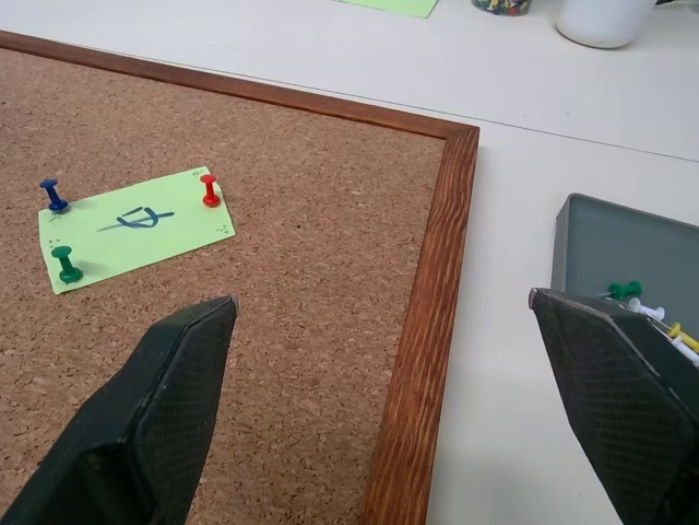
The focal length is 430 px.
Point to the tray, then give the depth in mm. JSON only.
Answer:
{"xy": [612, 246], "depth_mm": 216}

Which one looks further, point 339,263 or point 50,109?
point 50,109

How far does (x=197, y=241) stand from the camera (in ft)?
0.615

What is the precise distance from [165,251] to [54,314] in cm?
4.7

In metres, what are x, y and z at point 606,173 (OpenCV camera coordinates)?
(0.163, -0.056, 0.263)

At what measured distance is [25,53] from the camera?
286 millimetres

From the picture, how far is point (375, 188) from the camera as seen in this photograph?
21.9cm

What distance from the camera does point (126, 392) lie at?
0.201 feet

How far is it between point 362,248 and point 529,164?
0.447 feet

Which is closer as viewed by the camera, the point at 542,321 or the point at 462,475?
the point at 542,321

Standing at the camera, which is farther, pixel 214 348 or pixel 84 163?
pixel 84 163

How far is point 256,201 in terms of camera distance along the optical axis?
0.677 feet

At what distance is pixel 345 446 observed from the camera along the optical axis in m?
0.137

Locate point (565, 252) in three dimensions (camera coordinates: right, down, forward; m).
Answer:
(0.104, -0.005, 0.200)

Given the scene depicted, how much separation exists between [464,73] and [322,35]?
12.1 centimetres

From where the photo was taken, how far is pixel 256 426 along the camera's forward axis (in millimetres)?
139

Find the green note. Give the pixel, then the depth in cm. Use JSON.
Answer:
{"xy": [137, 229], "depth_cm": 19.0}

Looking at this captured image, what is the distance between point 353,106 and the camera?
0.265 m

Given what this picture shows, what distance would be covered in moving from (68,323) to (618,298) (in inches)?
9.04
